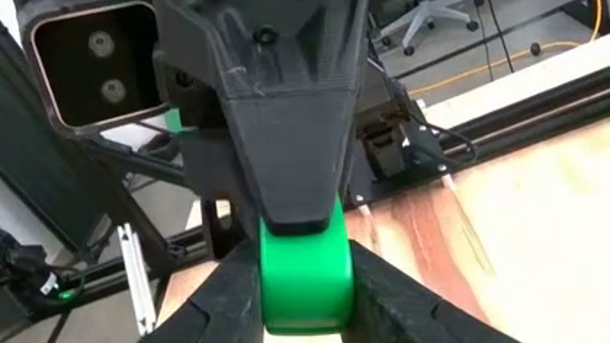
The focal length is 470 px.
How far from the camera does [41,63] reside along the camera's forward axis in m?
0.15

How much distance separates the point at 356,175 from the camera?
63.1cm

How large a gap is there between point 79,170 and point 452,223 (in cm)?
46.3

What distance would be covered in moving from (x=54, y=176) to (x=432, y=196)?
2.86 metres

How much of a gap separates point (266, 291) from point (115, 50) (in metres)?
0.11

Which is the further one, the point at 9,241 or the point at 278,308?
the point at 9,241

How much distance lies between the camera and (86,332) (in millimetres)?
1984

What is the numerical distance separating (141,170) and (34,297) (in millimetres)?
335

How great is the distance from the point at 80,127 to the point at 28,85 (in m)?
0.46

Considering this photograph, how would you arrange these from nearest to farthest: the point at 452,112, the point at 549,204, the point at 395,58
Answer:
1. the point at 549,204
2. the point at 452,112
3. the point at 395,58

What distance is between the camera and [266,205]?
0.10m

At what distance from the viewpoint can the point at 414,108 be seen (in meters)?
0.70

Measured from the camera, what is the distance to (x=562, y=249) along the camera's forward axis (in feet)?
1.48

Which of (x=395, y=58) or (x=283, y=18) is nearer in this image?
(x=283, y=18)

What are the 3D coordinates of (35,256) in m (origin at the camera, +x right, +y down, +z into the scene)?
(-0.450, 0.142, 0.743)

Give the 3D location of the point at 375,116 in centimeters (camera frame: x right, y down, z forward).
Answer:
(8.0, -6.3, 55.5)

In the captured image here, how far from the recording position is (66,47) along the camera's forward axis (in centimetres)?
14.8

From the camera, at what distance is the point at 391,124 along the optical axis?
1.889 ft

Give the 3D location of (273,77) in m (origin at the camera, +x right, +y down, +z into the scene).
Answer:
(-0.008, -0.023, 0.116)

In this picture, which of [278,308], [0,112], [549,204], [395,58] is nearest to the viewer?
[278,308]

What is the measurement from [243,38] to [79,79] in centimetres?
6.8

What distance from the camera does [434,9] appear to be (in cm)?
333.8

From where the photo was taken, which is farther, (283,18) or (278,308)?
(283,18)
